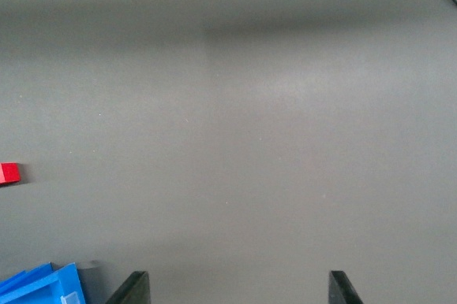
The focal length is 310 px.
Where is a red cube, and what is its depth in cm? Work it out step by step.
Position in the image: (8, 169)
Edges: (9, 162), (9, 183)
Apparent size = 183 - 162 = 21 px
Physical size ≈ 3.9 cm
Depth = focal length · physical size / apparent size = 310 · 3.9 / 21 = 57.6 cm
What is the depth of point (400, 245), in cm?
61.9
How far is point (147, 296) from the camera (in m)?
0.152
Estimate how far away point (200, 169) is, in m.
0.594
